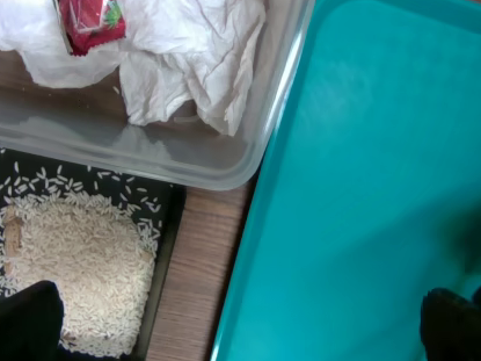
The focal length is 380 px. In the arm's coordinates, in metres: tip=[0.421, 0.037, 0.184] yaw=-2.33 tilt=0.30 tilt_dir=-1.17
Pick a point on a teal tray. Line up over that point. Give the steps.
Teal tray: pixel (449, 110)
Going straight down, the gripper lands at: (211, 170)
Error right in the image ≈ 0.183 m
Error up in the image ≈ 0.044 m
Image right, in the arm's axes = (cos(yaw), sin(yaw)) = (cos(-2.33), sin(-2.33)) = (-0.688, -0.725)
Image up, in the arm's axes = (-sin(yaw), cos(yaw)) = (0.725, -0.688)
Move = error right × image right + error up × image up = 0.183 × (-0.688, -0.725) + 0.044 × (0.725, -0.688) = (-0.094, -0.163) m
Target = tip + move = (0.421, 0.037) + (-0.094, -0.163) = (0.327, -0.126) m
Length of the move = √((-0.094)² + (-0.163)²) = 0.188 m
Lined up before the move (within 0.02 m)? 0.188 ≥ 0.02, so no
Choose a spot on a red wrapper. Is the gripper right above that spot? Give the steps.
Red wrapper: pixel (94, 24)
Going straight down, the gripper lands at: (211, 170)
Error right in the image ≈ -0.069 m
Error up in the image ≈ 0.093 m
Image right, in the arm's axes = (cos(yaw), sin(yaw)) = (cos(-2.33), sin(-2.33)) = (-0.688, -0.725)
Image up, in the arm's axes = (-sin(yaw), cos(yaw)) = (0.725, -0.688)
Move = error right × image right + error up × image up = -0.069 × (-0.688, -0.725) + 0.093 × (0.725, -0.688) = (0.115, -0.014) m
Target = tip + move = (0.421, 0.037) + (0.115, -0.014) = (0.536, 0.023) m
Length of the move = √(0.115² + (-0.014)²) = 0.116 m
Lined up (within 0.02 m)? 0.116 ≥ 0.02, so no
